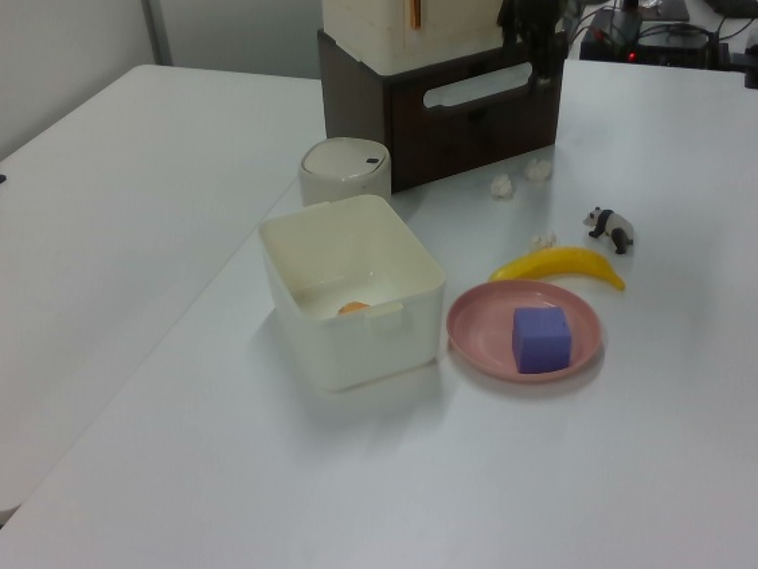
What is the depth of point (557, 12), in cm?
117.3
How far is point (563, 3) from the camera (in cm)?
116.5
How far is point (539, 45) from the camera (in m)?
1.217
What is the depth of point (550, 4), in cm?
115.7
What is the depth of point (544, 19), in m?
1.176
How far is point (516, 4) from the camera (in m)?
1.190
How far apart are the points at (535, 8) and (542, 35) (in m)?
0.046
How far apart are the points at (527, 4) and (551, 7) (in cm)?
3.4
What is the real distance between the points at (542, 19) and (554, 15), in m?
0.018
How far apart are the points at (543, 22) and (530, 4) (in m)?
0.034
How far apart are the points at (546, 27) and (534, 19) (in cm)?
2.3
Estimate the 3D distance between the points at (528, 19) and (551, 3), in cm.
4.1
